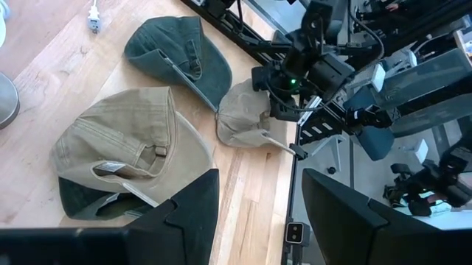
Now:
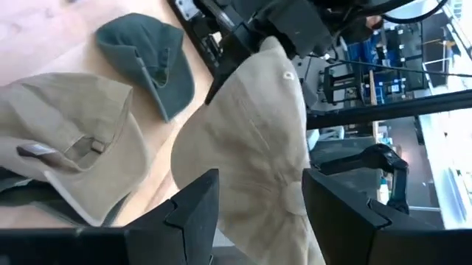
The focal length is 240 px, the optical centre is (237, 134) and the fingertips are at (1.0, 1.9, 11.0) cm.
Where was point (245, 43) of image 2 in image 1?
out of view
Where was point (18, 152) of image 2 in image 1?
[96, 173]
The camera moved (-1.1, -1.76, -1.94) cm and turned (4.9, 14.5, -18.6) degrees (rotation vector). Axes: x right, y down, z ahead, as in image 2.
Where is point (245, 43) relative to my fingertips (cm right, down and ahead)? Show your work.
In image 1: out of view, so can't triangulate
Depth ≈ 24.6 cm
Right of the camera ≈ 0.8 cm
Down from the camera ≈ -9.5 cm
Offset = (right, down, depth) - fingertips = (0.8, -9.5, 24.6) - (1.0, 1.9, 11.0) = (-0.2, -11.4, 13.6) cm
Is that point where the fingertips would close? no
